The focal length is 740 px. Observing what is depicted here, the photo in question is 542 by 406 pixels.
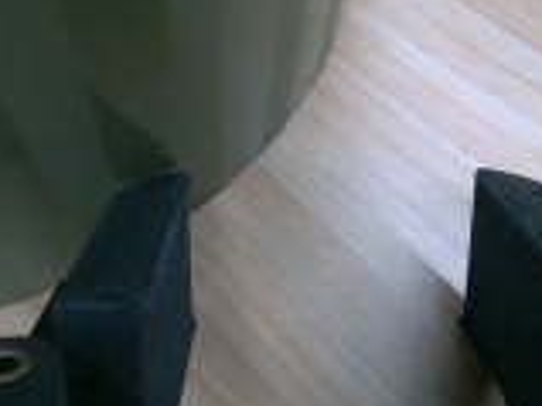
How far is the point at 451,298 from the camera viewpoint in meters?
0.112

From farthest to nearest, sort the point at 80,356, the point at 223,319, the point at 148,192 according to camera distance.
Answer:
1. the point at 223,319
2. the point at 148,192
3. the point at 80,356

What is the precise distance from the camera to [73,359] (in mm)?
65

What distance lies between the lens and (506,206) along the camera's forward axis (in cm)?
8.3

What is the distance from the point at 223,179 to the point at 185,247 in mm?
30

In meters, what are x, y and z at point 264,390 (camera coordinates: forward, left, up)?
(0.105, 0.001, -0.026)

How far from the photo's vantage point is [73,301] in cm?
6.5

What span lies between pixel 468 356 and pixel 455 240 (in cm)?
1.9

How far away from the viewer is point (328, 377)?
106 millimetres

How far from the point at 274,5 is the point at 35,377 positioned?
45 mm

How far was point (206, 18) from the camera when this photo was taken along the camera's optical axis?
0.237 feet

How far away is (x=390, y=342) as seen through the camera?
0.109 meters

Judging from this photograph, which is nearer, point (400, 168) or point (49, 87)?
point (49, 87)

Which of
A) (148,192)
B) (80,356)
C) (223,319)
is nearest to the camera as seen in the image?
(80,356)

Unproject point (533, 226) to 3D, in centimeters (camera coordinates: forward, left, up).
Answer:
(7.7, -2.7, -0.2)

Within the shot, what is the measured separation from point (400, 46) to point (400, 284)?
0.047m

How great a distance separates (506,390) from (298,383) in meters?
0.029

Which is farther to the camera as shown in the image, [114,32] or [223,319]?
[223,319]

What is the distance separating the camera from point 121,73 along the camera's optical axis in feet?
0.234

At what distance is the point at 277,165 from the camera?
0.123 m

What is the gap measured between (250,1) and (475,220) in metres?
0.039

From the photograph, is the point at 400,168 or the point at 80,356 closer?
the point at 80,356

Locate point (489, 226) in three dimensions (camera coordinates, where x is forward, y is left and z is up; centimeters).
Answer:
(8.7, -2.6, -0.3)
